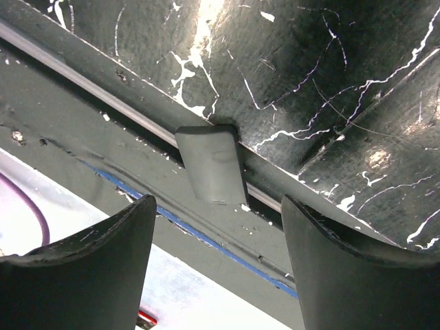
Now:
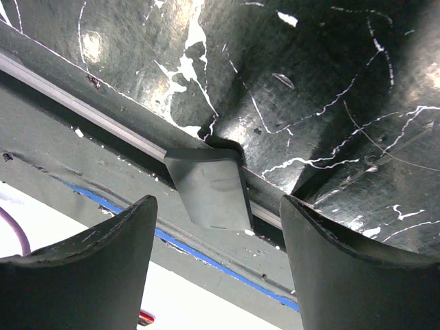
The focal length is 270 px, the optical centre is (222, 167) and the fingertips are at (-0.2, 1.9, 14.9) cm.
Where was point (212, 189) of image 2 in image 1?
[213, 162]
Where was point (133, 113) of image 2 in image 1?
[151, 101]
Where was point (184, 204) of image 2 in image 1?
[190, 181]
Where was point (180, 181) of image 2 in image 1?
[188, 155]
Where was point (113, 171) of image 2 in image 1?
[131, 152]
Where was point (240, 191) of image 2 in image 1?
[237, 163]
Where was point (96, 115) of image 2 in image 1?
[120, 105]
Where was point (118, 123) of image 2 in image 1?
[138, 112]
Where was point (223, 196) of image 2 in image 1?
[223, 169]
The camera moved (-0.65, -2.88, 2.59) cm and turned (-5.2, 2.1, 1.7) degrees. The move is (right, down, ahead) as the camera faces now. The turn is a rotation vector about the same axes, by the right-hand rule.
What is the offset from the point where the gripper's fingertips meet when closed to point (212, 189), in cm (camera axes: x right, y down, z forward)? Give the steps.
Match in image 1: (213, 162)
Lens distortion: small
Without the rotation = (213, 162) rotated by (5.2, -2.1, -1.7) degrees = (202, 138)
Disparity in y = 138 - 189 = -51 px
Pixels from centre = 138 - 167 = -29 px
Depth = (focal length · move down - pixels from centre · move ahead) / disparity = (270 · (-2.88) - (-29) · 2.59) / (-51) = (-777.6 - (-75.11)) / (-51) = -702.49 / (-51) = 13.8 cm
Right of the camera = (x - centre x) · depth / focal length = (212 - 222) · 13.8 / 270 = -0.5 cm
Down from the camera = (y - centre y) · depth / focal length = (189 - 167) · 13.8 / 270 = 1.1 cm
Offset = (right, down, depth) - fingertips = (-0.5, 1.1, 13.8) - (-0.2, 1.9, 14.9) = (-0.3, -0.8, -1.1) cm
If I closed now, would that point be between the fingertips? maybe
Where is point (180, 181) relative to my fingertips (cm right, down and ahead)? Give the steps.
Match in image 1: (188, 155)
Lens distortion: small
Without the rotation = (188, 155) rotated by (5.2, -2.1, -1.7) degrees = (177, 131)
Disparity in y = 131 - 181 = -50 px
Pixels from centre = 131 - 167 = -36 px
Depth = (focal length · move down - pixels from centre · move ahead) / disparity = (270 · (-2.88) - (-36) · 2.59) / (-50) = (-777.6 - (-93.24)) / (-50) = -684.36 / (-50) = 13.7 cm
Right of the camera = (x - centre x) · depth / focal length = (180 - 222) · 13.7 / 270 = -2.1 cm
Down from the camera = (y - centre y) · depth / focal length = (181 - 167) · 13.7 / 270 = 0.7 cm
Offset = (right, down, depth) - fingertips = (-2.1, 0.7, 13.7) - (-0.2, 1.9, 14.9) = (-1.9, -1.2, -1.2) cm
If I closed now, would that point be between the fingertips? maybe
